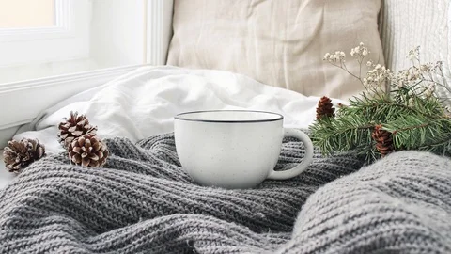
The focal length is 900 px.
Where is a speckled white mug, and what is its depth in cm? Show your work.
Location: (235, 147)
Endpoints: (176, 142), (312, 152)
Size in pixels = √((312 − 176)² + (152 − 142)²) = 136 px
True size ≈ 13.4 cm
Distance = focal length × true size ÷ size in pixels = 900 × 13.4 ÷ 136 = 88.7 cm
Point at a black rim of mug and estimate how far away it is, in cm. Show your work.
Location: (229, 121)
Endpoints: (174, 117), (283, 117)
Size in pixels = 283 − 174 = 109 px
True size ≈ 11.1 cm
Distance = focal length × true size ÷ size in pixels = 900 × 11.1 ÷ 109 = 91.7 cm
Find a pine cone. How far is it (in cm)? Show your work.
Location: (87, 150)
Endpoints: (68, 148), (107, 154)
Size in pixels = √((107 − 68)² + (154 − 148)²) = 39 px
True size ≈ 3.9 cm
Distance = focal length × true size ÷ size in pixels = 900 × 3.9 ÷ 39 = 90.0 cm
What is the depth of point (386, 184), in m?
0.770
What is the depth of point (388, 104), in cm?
97.8
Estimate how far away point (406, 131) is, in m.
0.895
